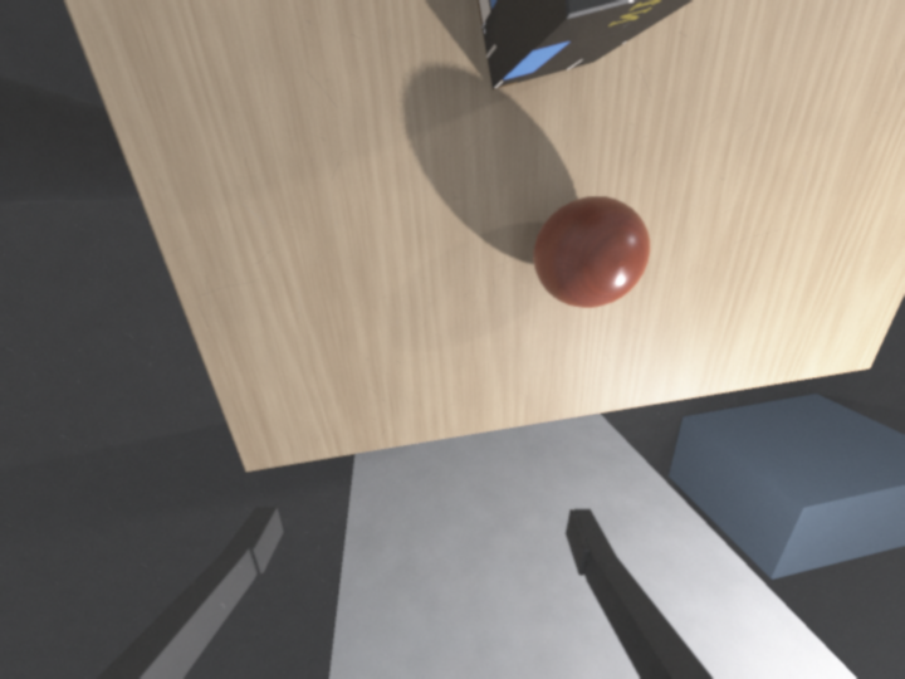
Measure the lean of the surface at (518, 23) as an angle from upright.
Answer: Approximately 0°
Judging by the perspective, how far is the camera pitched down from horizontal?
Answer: Approximately 65°
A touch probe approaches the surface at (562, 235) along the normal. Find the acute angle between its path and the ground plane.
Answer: Approximately 26°
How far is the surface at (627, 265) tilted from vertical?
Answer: Approximately 81°
